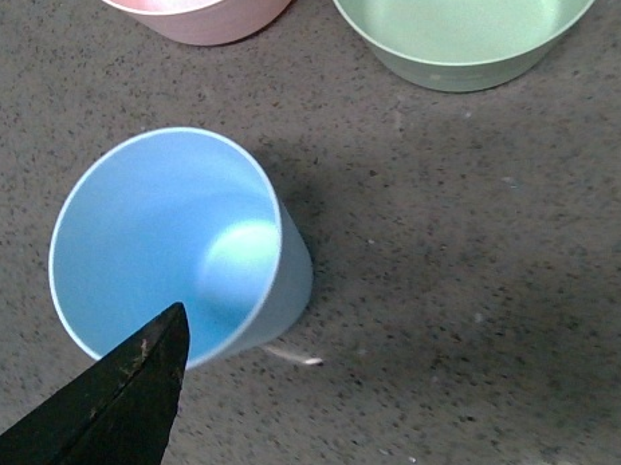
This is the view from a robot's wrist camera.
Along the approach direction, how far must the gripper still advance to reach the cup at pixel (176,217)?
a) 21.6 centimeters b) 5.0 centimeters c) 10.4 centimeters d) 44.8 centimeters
c) 10.4 centimeters
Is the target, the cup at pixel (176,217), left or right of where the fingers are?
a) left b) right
a) left
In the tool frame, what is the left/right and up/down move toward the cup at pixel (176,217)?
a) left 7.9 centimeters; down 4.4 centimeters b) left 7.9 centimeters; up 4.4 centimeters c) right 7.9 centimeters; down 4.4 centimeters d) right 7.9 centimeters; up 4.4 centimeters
a) left 7.9 centimeters; down 4.4 centimeters
